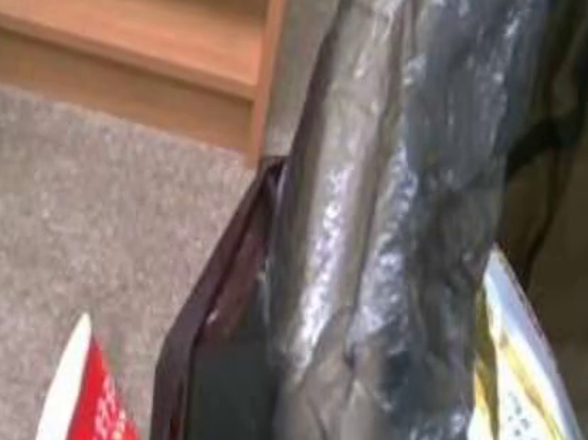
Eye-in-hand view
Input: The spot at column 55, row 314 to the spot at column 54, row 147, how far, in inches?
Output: about 6.1 in
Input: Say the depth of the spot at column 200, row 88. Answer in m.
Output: about 0.666 m
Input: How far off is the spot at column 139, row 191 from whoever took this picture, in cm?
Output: about 63.7 cm
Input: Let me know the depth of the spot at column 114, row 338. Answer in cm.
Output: about 54.2 cm
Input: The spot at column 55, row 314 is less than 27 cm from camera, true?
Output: no
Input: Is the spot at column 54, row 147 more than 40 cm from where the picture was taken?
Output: yes
